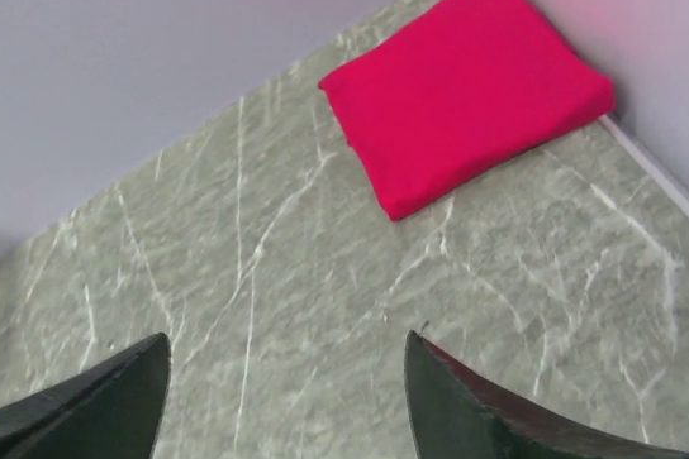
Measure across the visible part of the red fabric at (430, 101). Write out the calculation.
True span ≈ 23.2 cm
Opposite edges: (350, 143), (558, 36)
Span in the image = √((558 − 350)² + (143 − 36)²) = 234 px
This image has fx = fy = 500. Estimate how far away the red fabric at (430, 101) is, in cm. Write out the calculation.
Distance = focal length × true span / span in the image = 500 × 23.2 / 234 = 49.6 cm
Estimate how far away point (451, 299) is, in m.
0.46
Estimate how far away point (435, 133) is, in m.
0.51
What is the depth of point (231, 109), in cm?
72.5
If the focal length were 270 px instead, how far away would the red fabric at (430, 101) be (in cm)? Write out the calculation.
Distance = focal length × true span / span in the image = 270 × 23.2 / 234 = 26.8 cm
